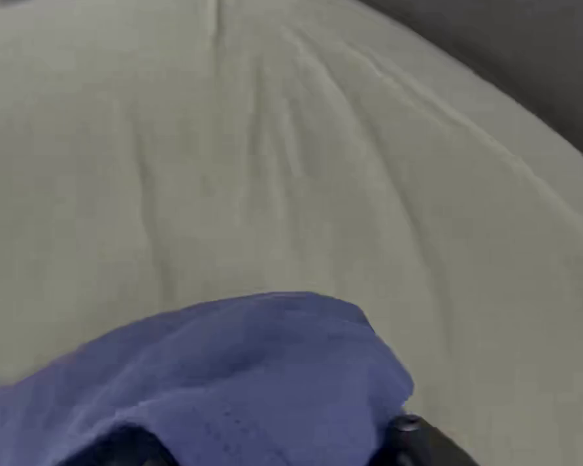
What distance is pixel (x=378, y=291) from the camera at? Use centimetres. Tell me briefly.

It's about 26.0 centimetres away.

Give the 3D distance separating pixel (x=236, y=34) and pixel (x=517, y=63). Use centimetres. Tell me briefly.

It's about 49.7 centimetres.

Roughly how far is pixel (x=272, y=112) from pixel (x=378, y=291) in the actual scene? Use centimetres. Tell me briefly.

I get 24.3 centimetres.

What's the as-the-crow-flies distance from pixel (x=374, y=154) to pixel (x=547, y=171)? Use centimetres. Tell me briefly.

They're about 26.7 centimetres apart.

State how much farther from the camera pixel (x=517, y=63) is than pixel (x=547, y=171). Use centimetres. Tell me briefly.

Pixel (x=517, y=63) sits 11.9 centimetres further back.

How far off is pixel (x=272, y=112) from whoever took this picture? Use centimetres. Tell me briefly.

Looks like 40.3 centimetres.

